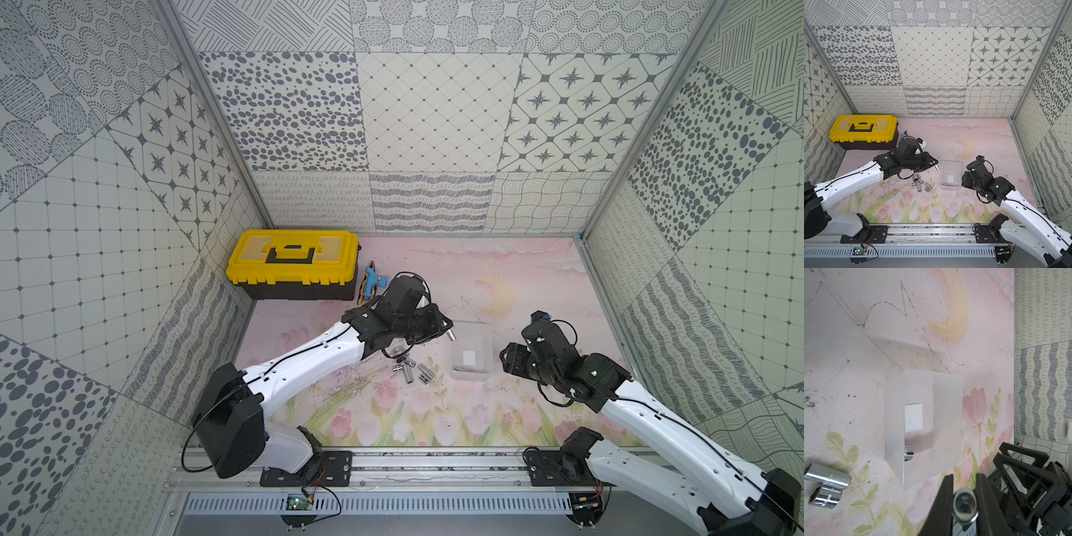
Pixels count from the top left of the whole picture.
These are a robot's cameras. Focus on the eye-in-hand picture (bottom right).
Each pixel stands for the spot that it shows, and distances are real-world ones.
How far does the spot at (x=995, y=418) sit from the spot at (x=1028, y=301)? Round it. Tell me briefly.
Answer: Around 0.47 metres.
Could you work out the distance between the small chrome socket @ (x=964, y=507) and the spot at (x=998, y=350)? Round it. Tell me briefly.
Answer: ~0.48 metres
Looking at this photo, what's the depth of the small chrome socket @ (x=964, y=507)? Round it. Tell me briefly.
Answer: That's 0.07 metres.
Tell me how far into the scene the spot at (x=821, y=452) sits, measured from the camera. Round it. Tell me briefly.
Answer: It's 0.21 metres away.
